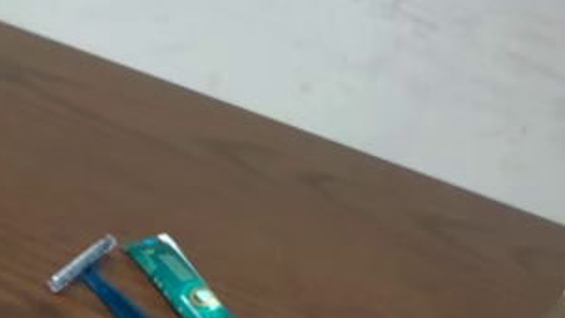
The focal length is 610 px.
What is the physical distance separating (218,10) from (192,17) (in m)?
0.027

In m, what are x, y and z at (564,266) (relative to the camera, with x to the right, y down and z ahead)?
(0.262, 0.102, 0.580)

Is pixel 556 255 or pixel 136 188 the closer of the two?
pixel 136 188

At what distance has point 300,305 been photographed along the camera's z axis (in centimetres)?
39.0

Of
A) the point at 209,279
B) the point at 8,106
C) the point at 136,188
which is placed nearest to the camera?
the point at 209,279

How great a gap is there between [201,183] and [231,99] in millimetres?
172

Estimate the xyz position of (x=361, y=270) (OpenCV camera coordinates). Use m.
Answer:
(0.058, 0.084, 0.452)

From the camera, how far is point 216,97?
2.054ft

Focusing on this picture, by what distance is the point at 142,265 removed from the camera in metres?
0.355

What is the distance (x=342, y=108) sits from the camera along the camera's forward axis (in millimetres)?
624

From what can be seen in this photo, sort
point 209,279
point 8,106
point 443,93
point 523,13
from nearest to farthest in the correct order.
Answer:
point 209,279 → point 8,106 → point 523,13 → point 443,93

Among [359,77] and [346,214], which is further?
[359,77]

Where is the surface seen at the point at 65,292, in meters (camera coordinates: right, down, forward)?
(-0.121, 0.074, 0.323)

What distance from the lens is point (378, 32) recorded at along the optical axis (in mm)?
589

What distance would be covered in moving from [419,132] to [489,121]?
6.9 centimetres

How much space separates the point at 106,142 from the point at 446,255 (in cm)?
29.8

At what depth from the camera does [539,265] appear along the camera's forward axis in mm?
566

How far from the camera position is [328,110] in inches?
24.64

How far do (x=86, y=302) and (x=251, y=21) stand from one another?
0.349 meters

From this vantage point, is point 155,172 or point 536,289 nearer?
point 155,172

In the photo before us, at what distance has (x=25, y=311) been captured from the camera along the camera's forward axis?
0.303 m

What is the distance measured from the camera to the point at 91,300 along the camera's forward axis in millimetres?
326

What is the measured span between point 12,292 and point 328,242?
0.240 metres
